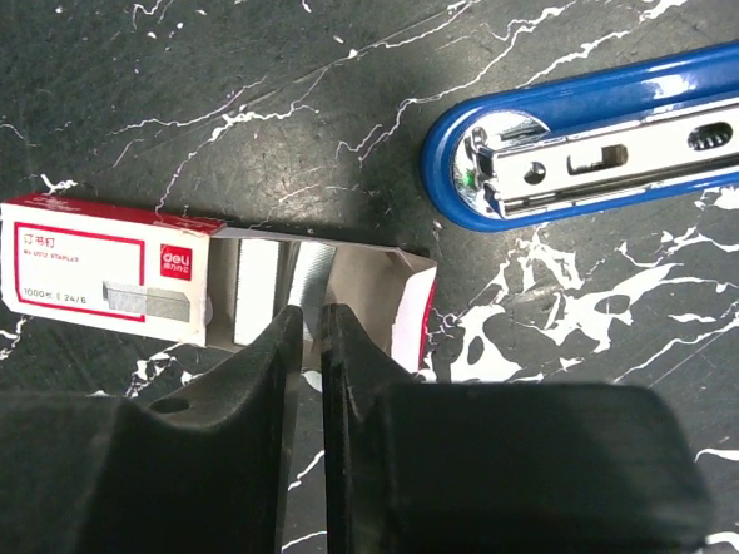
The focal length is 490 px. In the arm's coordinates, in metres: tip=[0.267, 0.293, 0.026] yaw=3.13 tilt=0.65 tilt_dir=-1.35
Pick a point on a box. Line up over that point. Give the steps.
Box: pixel (197, 281)
Spot straight below the gripper: (314, 308)
Offset right in the image ≈ -0.033 m
Offset up in the image ≈ 0.010 m
Image right, in the arm's axes = (cos(yaw), sin(yaw)) = (cos(3.13), sin(3.13)) = (-1.000, 0.012)
Image up, in the arm's axes = (-sin(yaw), cos(yaw)) = (-0.012, -1.000)
Move = offset right · image right + offset up · image up = -0.033 · (-1.000, 0.012) + 0.010 · (-0.012, -1.000) = (0.033, -0.010) m
Goal = tip + move = (0.267, 0.293) + (0.033, -0.010) = (0.300, 0.283) m
Length of the move = √(0.033² + (-0.010)²) = 0.034 m
Lined up already (within 0.02 m)? 0.034 ≥ 0.02, so no
